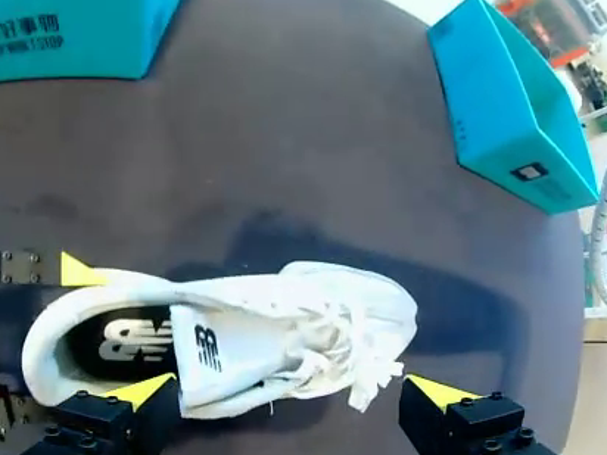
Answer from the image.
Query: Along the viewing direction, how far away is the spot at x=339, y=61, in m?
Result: Roughly 0.354 meters.
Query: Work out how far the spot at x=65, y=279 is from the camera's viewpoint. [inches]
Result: Roughly 5.7 inches.
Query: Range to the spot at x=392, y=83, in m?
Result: Roughly 0.385 meters.
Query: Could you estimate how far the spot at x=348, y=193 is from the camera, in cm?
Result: Roughly 31.2 centimeters.
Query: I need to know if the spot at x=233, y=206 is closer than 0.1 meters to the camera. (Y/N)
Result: N.
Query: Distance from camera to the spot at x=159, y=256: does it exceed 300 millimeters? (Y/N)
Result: N.
